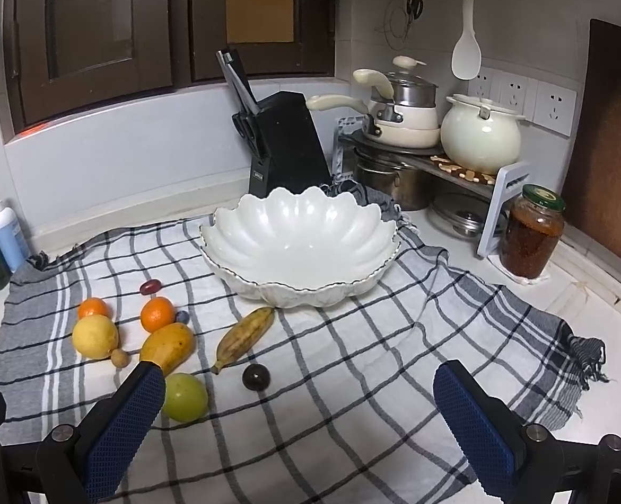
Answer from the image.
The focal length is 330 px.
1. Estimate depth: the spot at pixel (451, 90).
25 inches.
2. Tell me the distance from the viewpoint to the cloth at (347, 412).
12 inches.
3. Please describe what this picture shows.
A gripper with two dark jaws faces a kitchen counter covered by a checked cloth, on which assorted fruits lie beside a white bowl, with cookware and other kitchen items in the background.
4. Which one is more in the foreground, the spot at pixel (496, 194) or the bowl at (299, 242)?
The spot at pixel (496, 194).
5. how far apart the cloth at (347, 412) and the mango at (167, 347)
8 inches.
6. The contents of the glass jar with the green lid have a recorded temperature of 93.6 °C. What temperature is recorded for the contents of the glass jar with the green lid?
93.6 °C
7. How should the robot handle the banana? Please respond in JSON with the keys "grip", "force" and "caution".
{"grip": "close the jaws across the middle of the fruit", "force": "gentle", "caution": "avoid squeezing, as ripe flesh bruises easily"}
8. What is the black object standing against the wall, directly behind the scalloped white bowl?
It is a knife block holding knives.
